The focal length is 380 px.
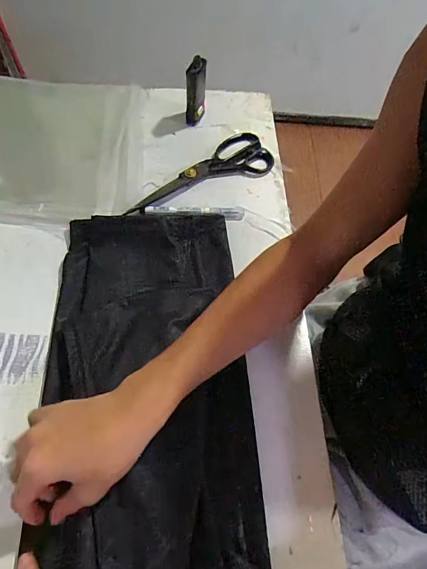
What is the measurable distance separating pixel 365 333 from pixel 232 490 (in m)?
0.215

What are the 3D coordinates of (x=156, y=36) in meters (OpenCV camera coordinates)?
(-0.067, -0.291, 0.451)

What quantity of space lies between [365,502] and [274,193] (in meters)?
0.394

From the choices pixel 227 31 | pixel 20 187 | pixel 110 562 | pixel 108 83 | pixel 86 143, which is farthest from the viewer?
pixel 20 187

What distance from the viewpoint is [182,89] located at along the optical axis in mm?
627

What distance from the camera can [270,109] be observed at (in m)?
0.622

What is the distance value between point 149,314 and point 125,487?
0.167m

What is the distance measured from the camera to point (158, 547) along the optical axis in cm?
32.8

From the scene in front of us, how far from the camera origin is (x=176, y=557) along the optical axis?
0.327 m

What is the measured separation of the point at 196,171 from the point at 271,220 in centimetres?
12.4

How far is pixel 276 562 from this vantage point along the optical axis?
0.347 metres

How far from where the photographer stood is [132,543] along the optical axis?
12.79 inches

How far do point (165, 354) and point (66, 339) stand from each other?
0.130m

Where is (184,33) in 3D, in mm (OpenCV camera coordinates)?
(-35, -302, 463)

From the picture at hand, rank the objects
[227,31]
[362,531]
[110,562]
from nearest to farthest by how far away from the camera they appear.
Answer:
1. [110,562]
2. [362,531]
3. [227,31]

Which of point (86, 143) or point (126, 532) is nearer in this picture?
point (126, 532)

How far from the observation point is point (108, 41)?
47.4cm

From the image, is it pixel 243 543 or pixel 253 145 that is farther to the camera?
pixel 253 145

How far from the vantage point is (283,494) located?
1.223ft

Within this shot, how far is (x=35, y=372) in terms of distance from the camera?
0.411m

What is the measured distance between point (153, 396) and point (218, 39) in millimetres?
500

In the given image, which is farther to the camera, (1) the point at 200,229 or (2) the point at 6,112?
(2) the point at 6,112

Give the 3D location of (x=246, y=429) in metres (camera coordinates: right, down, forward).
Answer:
(0.032, 0.141, 0.373)
